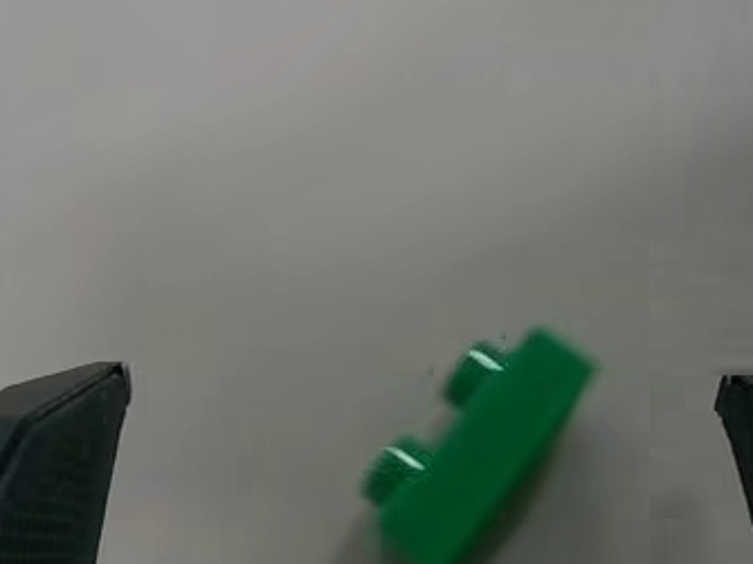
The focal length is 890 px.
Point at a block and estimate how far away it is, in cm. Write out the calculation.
Location: (439, 495)
Edge pixels: (393, 553), (551, 332)
Apparent size = √((551 - 393)² + (553 - 332)²) = 272 px
Real size ≈ 3.3 cm
Depth = focal length · real size / apparent size = 890 · 3.3 / 272 = 10.8 cm
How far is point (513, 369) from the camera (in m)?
0.107
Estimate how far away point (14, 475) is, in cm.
7.0
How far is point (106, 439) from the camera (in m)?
0.093
